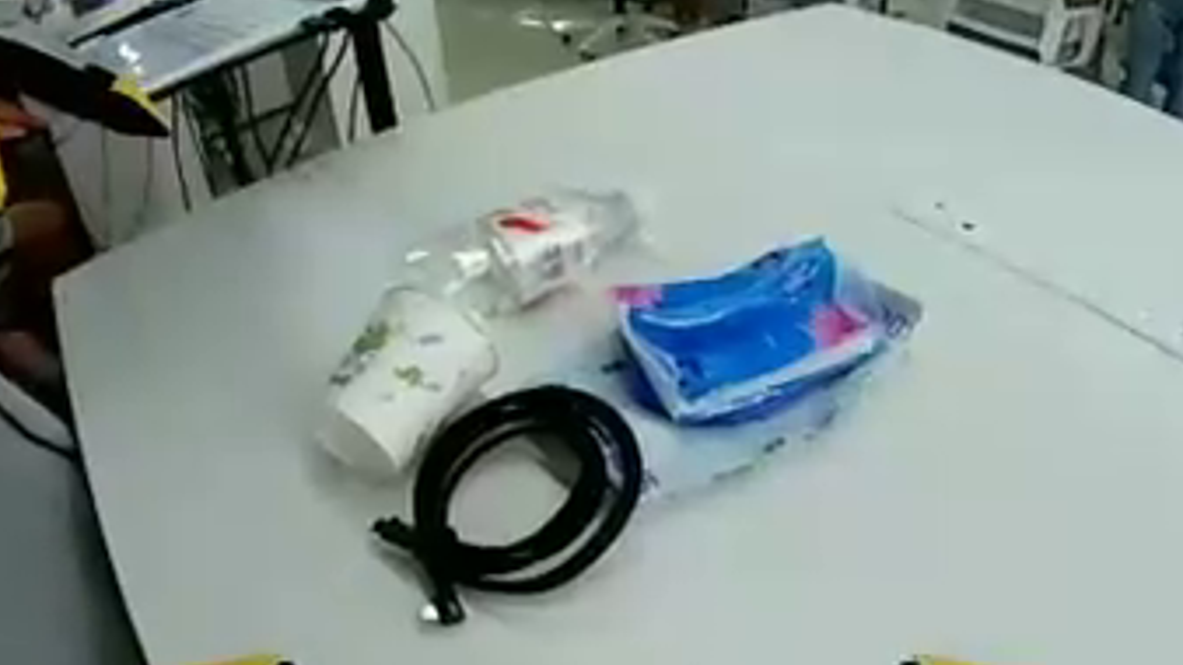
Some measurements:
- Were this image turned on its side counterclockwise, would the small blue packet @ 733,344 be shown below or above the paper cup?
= above
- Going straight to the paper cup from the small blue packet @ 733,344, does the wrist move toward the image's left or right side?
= left
